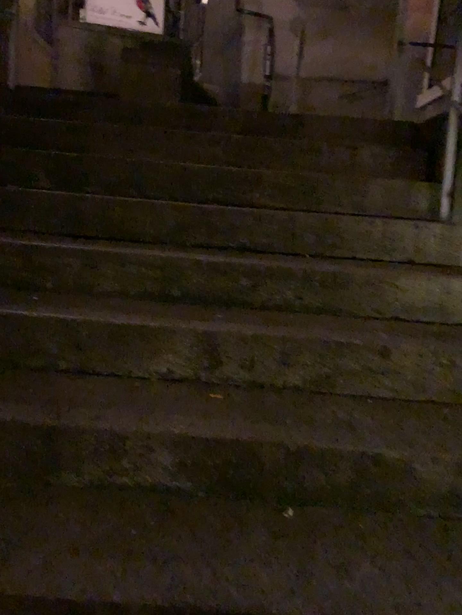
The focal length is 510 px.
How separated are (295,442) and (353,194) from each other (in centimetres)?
147

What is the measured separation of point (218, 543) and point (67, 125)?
2.33 metres

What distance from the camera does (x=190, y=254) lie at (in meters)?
1.76

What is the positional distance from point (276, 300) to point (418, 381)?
1.70ft

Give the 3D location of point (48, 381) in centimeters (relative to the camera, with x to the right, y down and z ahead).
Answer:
(-50, 22, 140)

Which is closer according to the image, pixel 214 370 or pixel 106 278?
pixel 214 370

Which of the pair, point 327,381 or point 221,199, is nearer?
point 327,381

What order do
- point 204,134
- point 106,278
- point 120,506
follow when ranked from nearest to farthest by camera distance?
point 120,506
point 106,278
point 204,134

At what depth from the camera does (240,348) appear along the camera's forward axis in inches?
57.6

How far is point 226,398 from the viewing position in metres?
1.38

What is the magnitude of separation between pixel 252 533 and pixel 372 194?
1.70 metres

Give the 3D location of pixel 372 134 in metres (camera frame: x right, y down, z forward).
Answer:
(0.81, -0.94, 2.88)

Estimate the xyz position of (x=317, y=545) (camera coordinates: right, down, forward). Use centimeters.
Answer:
(18, 51, 107)

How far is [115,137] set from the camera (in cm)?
262

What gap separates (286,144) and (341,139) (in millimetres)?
370

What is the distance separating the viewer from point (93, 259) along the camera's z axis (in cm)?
175

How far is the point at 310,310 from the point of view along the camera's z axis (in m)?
1.70

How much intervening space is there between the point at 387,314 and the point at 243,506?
85 cm

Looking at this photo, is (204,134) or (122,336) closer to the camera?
(122,336)

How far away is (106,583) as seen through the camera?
0.92m

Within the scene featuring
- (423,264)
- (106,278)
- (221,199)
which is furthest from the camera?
(221,199)

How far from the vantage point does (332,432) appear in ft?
4.09

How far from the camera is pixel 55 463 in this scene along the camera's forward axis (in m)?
1.20
